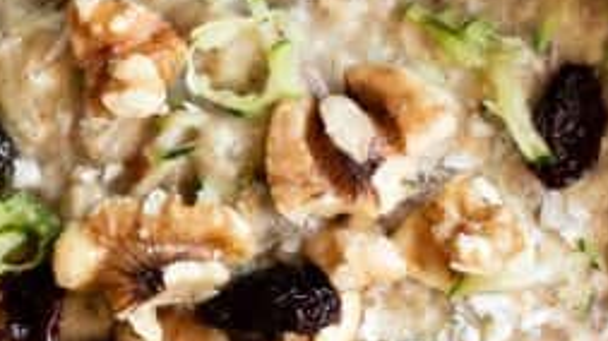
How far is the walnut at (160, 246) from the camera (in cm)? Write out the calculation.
Opposite edges: (51, 266), (255, 234)
Actual span ≈ 2.5 cm
Apparent span = √((255 − 51)² + (266 − 234)²) = 206 px
Focal length ≈ 4180 px
Distance = focal length × actual span / apparent span = 4180 × 2.5 / 206 = 50.7 cm
